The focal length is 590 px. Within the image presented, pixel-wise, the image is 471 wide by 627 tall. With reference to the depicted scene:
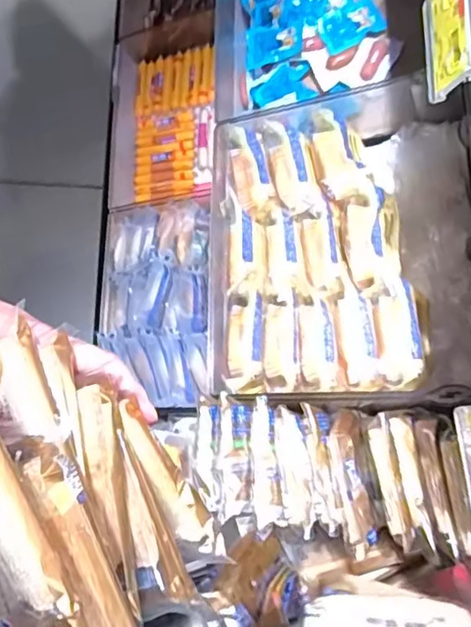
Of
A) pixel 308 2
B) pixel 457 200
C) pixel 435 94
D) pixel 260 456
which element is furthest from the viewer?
pixel 308 2

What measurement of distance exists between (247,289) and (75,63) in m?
1.204

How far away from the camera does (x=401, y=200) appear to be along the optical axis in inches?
25.13

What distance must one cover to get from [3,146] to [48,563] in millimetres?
1552

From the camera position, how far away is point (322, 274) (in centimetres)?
59.2

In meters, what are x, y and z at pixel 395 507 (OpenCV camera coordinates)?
(0.140, 0.171, 0.526)

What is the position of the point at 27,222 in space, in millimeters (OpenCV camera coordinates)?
(-564, -246, 1550)

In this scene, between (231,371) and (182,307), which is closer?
(231,371)

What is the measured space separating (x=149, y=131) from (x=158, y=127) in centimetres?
1.6

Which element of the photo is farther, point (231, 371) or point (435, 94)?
point (231, 371)

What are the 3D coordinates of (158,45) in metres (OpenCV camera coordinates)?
(-0.125, -0.433, 0.937)

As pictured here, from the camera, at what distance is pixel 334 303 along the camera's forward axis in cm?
58.6

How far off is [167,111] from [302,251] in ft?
1.501

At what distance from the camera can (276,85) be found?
701mm

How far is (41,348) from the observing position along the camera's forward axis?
0.321 m

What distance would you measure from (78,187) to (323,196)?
107.2 cm

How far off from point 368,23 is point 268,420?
18.12 inches

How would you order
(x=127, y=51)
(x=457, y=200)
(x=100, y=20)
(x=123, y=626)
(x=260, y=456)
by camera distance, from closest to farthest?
(x=123, y=626)
(x=260, y=456)
(x=457, y=200)
(x=127, y=51)
(x=100, y=20)

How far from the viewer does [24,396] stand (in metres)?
0.294

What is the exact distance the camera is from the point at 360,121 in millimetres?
668

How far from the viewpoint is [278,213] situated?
62.6 centimetres

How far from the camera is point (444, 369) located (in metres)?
0.574

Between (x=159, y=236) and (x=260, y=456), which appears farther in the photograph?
(x=159, y=236)
